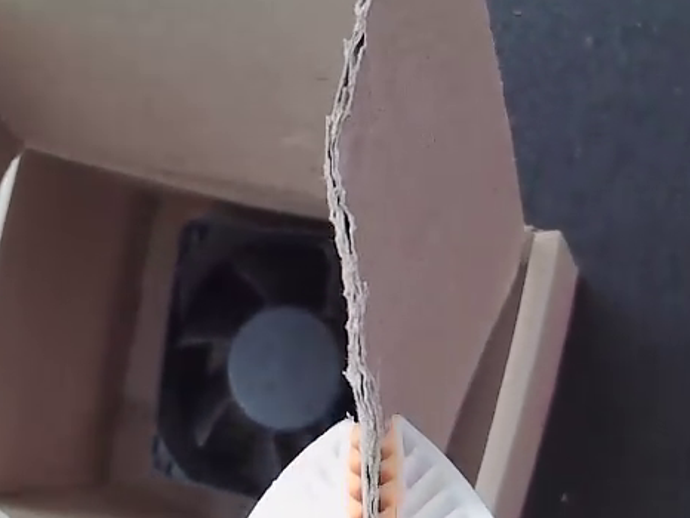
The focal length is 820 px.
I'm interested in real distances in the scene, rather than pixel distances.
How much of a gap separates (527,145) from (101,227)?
161 millimetres

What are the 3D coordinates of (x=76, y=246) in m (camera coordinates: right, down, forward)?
(-0.098, -0.006, 0.285)

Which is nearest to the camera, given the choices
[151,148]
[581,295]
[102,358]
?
[151,148]

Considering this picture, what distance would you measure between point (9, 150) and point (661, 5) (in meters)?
0.242

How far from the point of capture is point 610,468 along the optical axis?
0.258 m

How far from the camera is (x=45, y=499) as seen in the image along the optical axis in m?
0.263

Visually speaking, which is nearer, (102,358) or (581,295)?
(581,295)

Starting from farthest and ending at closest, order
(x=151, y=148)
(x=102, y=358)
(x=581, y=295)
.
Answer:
(x=102, y=358) > (x=581, y=295) > (x=151, y=148)

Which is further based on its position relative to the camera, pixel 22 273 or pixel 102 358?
pixel 102 358

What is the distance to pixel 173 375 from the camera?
0.932 feet

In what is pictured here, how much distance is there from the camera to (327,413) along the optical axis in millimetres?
266

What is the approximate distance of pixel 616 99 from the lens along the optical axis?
0.911ft

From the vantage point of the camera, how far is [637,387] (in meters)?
0.260

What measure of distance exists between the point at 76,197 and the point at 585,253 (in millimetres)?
182

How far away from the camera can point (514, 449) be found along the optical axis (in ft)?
0.648

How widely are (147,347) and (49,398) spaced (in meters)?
0.053

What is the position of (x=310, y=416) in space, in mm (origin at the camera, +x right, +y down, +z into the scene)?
(-12, 52, 266)

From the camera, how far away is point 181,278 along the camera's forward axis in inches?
11.49

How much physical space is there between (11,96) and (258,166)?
3.16 inches

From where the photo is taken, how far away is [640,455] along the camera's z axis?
0.839ft

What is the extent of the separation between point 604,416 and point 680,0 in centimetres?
16.0

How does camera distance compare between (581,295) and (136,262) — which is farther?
(136,262)

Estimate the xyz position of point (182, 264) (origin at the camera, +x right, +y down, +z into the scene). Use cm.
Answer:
(-5.9, 0.2, 29.2)
